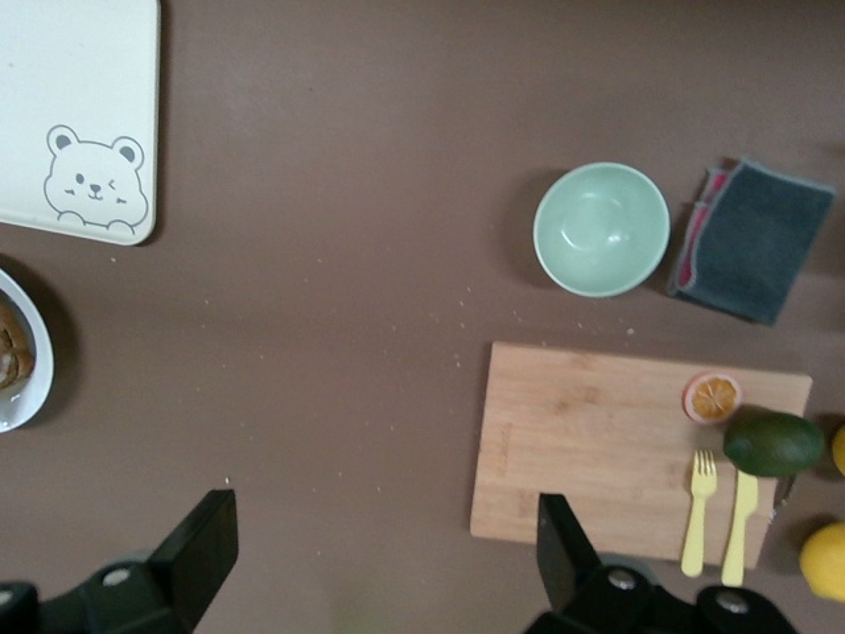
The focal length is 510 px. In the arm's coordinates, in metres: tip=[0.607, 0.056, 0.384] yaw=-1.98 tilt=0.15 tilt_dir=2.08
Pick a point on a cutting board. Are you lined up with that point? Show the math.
Cutting board: pixel (590, 428)
Spot straight below the gripper: (445, 289)
Offset right in the image ≈ 0.157 m
Offset up in the image ≈ -0.150 m
Image right, in the arm's axes = (cos(yaw), sin(yaw)) = (cos(-1.98), sin(-1.98)) = (-0.398, -0.917)
Image up, in the arm's axes = (-sin(yaw), cos(yaw)) = (0.917, -0.398)
Move = offset right × image right + offset up × image up = 0.157 × (-0.398, -0.917) + (-0.150) × (0.917, -0.398) = (-0.200, -0.084) m
New position = tip + move = (0.607, 0.056) + (-0.200, -0.084) = (0.407, -0.028) m
Length of the move = √((-0.200)² + (-0.084)²) = 0.217 m
Lined up (within 0.02 m)? 0.217 ≥ 0.02, so no
